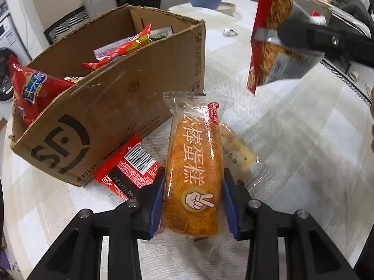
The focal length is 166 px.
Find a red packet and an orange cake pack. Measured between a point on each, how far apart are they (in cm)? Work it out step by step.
Red packet: at (128, 167), depth ~ 18.4 cm
Orange cake pack: at (193, 173), depth ~ 11.1 cm
Difference across the image ~ 7.9 cm
Depth difference = 18.4 - 11.1 = 7.3 cm
Distance = sqrt(difference across the image**2 + depth difference**2) = sqrt(7.9**2 + 7.3**2) = 10.8 cm
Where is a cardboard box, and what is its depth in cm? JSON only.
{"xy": [112, 100], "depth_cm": 14.5}
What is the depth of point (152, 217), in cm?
7.1
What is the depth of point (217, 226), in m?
0.099
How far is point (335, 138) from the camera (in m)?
0.226
